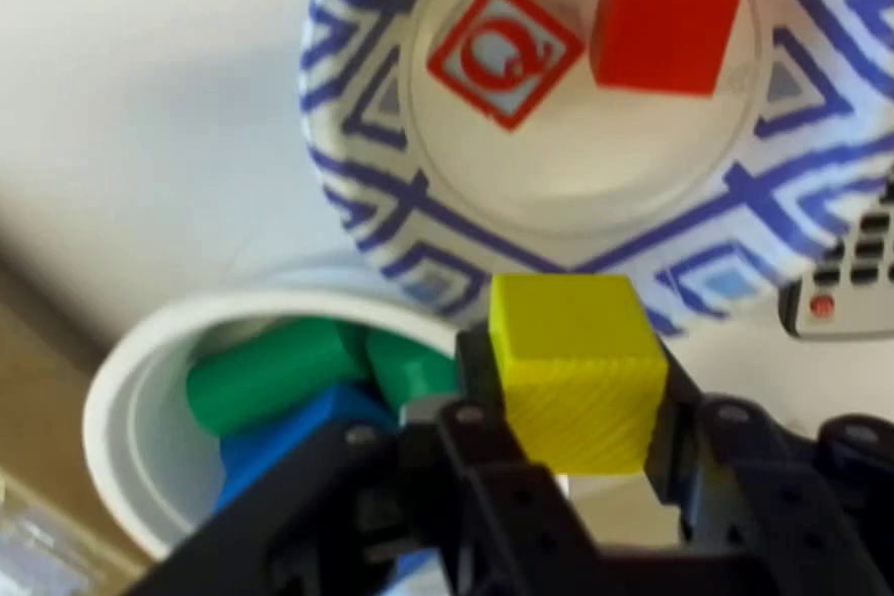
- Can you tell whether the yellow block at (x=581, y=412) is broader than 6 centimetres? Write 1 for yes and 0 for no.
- 0
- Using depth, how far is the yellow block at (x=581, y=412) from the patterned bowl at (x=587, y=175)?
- 10.6 centimetres
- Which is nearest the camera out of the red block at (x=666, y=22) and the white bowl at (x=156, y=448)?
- the red block
